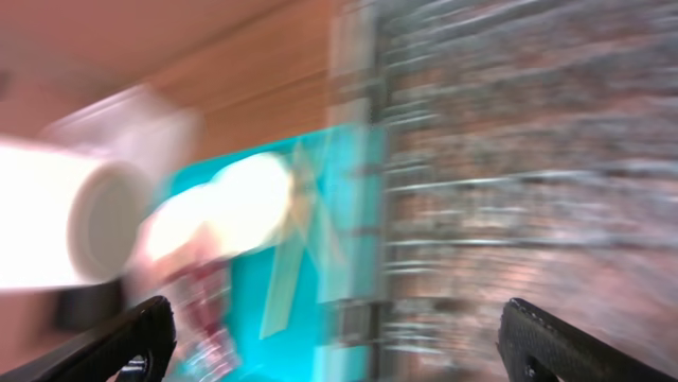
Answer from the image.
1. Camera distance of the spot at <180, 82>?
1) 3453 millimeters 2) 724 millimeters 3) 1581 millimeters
2)
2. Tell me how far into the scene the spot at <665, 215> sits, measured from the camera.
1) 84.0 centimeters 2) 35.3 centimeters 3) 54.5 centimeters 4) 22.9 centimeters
4)
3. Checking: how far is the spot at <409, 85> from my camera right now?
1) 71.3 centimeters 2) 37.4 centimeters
2)
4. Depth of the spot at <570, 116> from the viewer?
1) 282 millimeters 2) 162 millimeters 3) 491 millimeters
1)
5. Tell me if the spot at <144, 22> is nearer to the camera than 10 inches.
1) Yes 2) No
2)
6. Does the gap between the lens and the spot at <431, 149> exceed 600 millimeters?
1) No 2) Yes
1)
